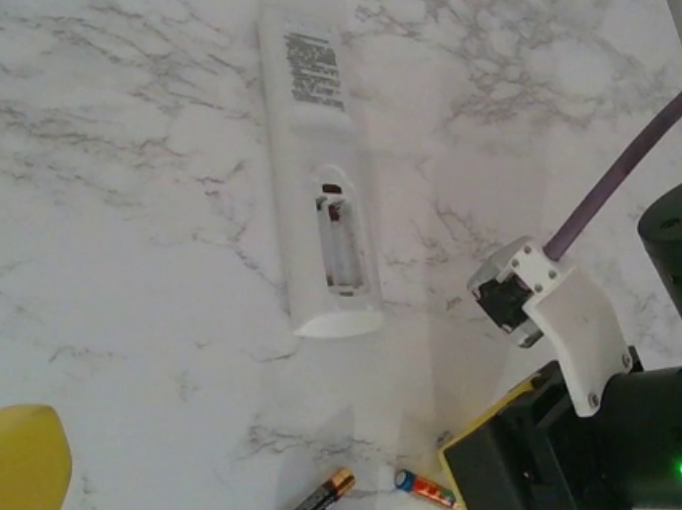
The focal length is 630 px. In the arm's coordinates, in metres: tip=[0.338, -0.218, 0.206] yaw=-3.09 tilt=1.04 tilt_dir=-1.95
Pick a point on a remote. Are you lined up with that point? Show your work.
Remote: at (318, 140)
Spot straight below the gripper: (95, 476)
Error right in the image: about 0.077 m
Error up in the image: about 0.167 m
Image right, in the arm's axes = (cos(yaw), sin(yaw)) = (cos(-3.09), sin(-3.09)) = (-0.999, -0.052)
Image up, in the arm's axes = (-sin(yaw), cos(yaw)) = (0.052, -0.999)
Move = error right * image right + error up * image up = 0.077 * (-0.999, -0.052) + 0.167 * (0.052, -0.999) = (-0.068, -0.171) m
New position = tip + move = (0.338, -0.218) + (-0.068, -0.171) = (0.270, -0.389) m
Distance to move = sqrt((-0.068)^2 + (-0.171)^2) = 0.184 m
Lined up (within 0.02 m)? 0.184 >= 0.02, so no
